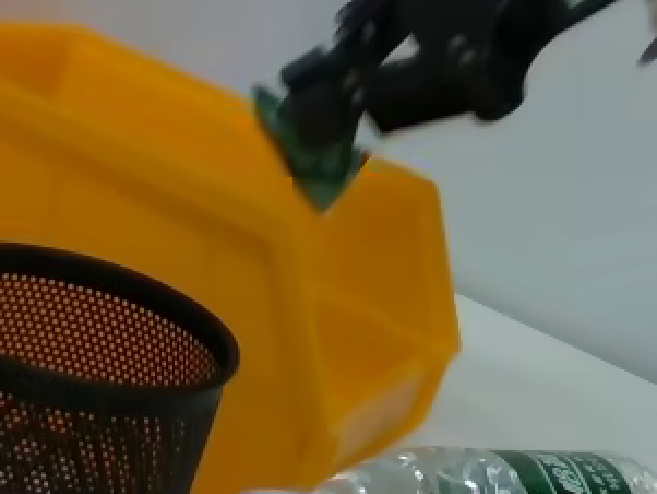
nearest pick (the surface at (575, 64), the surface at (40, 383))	surface at (40, 383)
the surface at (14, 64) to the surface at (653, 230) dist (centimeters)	42.2
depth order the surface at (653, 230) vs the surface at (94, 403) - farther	surface at (653, 230)
